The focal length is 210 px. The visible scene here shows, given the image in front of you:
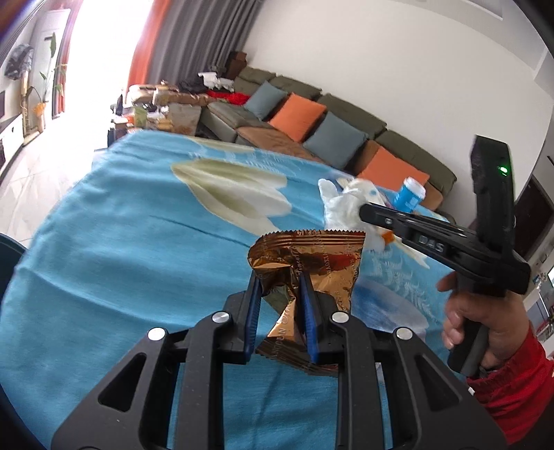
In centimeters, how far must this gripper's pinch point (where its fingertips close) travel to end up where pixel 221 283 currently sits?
4.7

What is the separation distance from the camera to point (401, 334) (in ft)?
0.197

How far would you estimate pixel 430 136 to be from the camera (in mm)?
1333

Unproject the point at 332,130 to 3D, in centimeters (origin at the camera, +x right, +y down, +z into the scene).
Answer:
(42.5, -74.1, 154.7)

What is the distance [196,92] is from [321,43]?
1626 mm

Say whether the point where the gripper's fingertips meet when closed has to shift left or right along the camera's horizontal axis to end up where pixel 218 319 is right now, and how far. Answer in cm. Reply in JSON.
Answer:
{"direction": "left", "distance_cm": 2.3}

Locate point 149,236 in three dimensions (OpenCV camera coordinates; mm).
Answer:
(-107, 11, 152)

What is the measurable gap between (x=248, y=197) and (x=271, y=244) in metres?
0.139

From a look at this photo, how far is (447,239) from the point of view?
10.6 cm

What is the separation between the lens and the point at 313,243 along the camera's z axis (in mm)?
118

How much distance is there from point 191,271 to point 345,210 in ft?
0.511

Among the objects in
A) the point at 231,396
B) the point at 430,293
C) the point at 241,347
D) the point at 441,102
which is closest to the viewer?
the point at 241,347

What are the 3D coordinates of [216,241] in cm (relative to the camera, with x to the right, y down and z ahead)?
(-5.4, 1.5, 17.8)

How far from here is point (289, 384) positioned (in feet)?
0.354

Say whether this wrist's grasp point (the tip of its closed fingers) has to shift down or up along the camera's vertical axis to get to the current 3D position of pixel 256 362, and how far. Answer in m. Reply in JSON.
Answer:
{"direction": "down", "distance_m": 0.053}

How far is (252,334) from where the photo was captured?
7.5 cm

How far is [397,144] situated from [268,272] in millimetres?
1736

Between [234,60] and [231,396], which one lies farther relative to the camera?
[234,60]

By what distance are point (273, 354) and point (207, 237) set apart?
0.390ft

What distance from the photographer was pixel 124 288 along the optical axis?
0.112 meters

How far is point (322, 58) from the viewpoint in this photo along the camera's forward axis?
6.185ft

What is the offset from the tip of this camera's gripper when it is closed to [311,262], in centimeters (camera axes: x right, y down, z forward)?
(1.8, -1.3, -1.5)

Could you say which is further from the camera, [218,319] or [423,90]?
[423,90]

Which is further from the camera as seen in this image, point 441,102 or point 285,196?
point 441,102

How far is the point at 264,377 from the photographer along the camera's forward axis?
10.7 centimetres

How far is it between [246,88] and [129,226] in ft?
9.235

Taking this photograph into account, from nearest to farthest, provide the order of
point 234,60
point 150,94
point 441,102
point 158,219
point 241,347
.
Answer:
point 241,347
point 158,219
point 441,102
point 150,94
point 234,60
